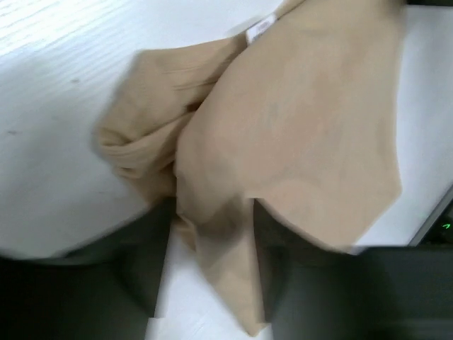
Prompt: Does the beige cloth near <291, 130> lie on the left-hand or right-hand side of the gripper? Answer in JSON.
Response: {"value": "right"}

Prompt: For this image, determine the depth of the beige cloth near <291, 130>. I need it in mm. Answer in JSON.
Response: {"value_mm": 212}

